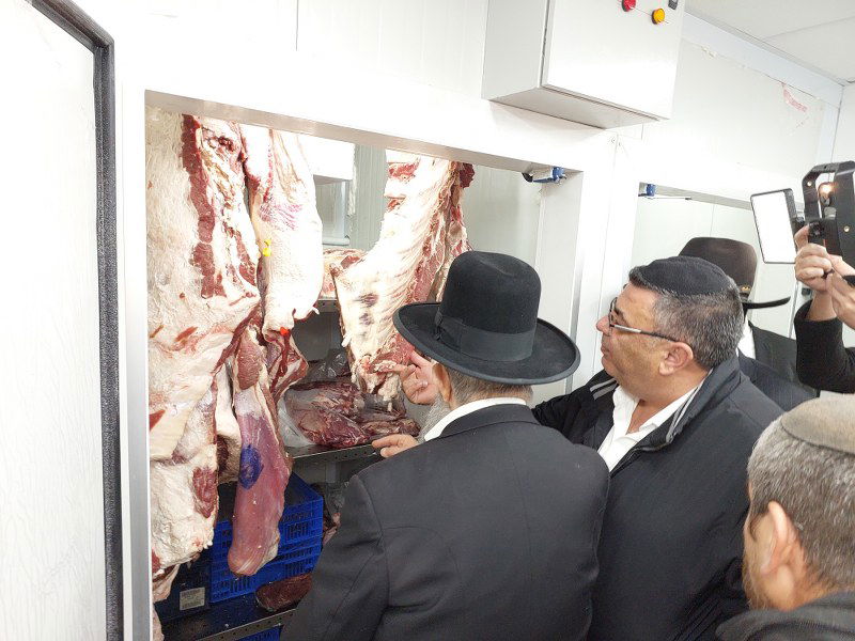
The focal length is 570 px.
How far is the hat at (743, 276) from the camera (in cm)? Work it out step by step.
Endpoints: (695, 237), (779, 307)
Physical size ≈ 27.3 cm
Size in the image = √((779 − 695)² + (307 − 237)²) = 109 px
Depth = focal length × physical size ÷ size in the image = 570 × 27.3 ÷ 109 = 142.8 cm
